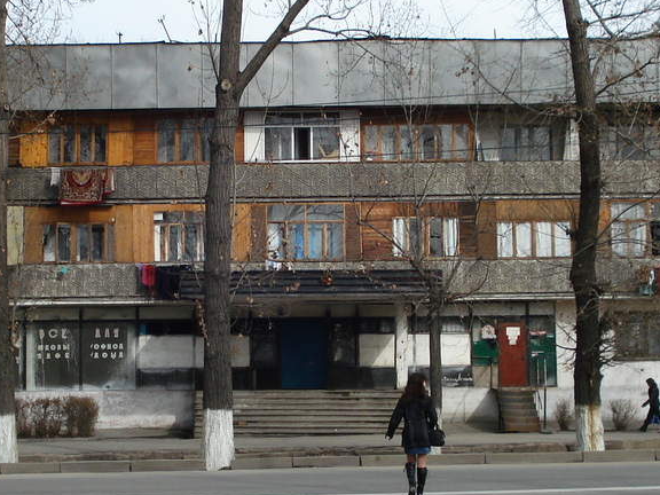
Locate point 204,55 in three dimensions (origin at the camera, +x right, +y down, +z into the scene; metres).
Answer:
(-3.52, -5.38, 29.94)

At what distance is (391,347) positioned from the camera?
1281 inches

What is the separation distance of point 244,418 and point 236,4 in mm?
14817

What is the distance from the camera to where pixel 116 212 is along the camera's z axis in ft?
103

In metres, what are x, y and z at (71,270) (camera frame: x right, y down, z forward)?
(-7.60, 0.69, 31.13)

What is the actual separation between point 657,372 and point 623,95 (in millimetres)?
11724

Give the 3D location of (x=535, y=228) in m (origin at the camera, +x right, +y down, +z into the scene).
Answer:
(5.96, -0.55, 31.79)

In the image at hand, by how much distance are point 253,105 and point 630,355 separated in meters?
13.2

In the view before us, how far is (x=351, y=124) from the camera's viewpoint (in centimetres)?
3182

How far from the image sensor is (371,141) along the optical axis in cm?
3192

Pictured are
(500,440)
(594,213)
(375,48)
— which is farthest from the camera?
(375,48)

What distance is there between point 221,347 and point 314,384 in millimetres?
15208

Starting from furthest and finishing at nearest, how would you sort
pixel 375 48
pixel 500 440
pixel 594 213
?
pixel 375 48 → pixel 500 440 → pixel 594 213

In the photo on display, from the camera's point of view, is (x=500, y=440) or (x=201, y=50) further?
(x=201, y=50)

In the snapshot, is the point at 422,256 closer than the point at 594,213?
No

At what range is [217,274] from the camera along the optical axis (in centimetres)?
1772

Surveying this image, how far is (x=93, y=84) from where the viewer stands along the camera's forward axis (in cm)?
3070

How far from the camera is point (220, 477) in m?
15.2

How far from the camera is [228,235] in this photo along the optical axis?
59.2 ft

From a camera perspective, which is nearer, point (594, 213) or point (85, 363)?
point (594, 213)

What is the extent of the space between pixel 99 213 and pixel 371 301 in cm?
851

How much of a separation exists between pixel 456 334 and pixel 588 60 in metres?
13.3

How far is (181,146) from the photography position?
31848mm
